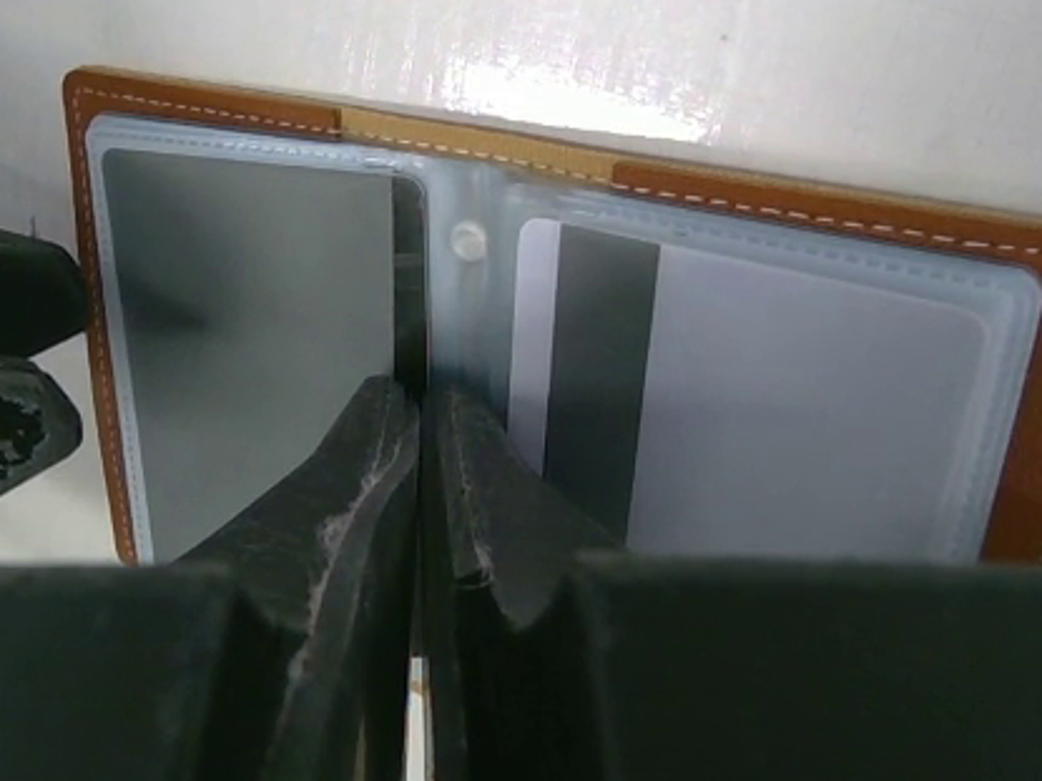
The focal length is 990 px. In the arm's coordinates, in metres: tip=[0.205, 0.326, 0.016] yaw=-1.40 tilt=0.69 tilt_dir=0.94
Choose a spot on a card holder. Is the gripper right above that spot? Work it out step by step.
Card holder: at (749, 362)
Spot straight below the gripper: (432, 405)
Gap right in the image ~ 0.045 m
Gap up in the image ~ 0.019 m
Image right, in the arm's axes = (cos(yaw), sin(yaw)) = (cos(-1.40), sin(-1.40)) = (0.170, -0.985)
Image up, in the arm's axes = (-sin(yaw), cos(yaw)) = (0.985, 0.170)
Move = gap right * image right + gap up * image up = 0.045 * (0.170, -0.985) + 0.019 * (0.985, 0.170) = (0.026, -0.041) m
New position = tip + move = (0.205, 0.326) + (0.026, -0.041) = (0.231, 0.285) m
Length of the move = sqrt(0.026**2 + (-0.041)**2) = 0.049 m
Lined up (within 0.02 m)? 0.049 >= 0.02, so no
